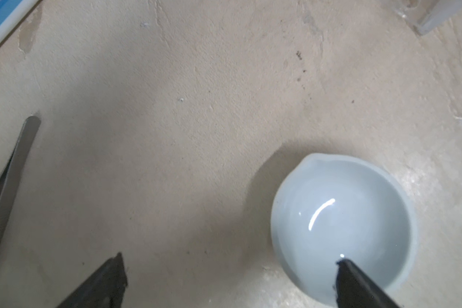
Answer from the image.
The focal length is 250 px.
Please report the left/right offset of the small white porcelain dish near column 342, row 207 from the gripper. Use cm. Roughly is fine.
right by 6 centimetres

How far should the end effector advance along its axis to be level with the small white porcelain dish? Use cm. Roughly is fine.
around 4 centimetres

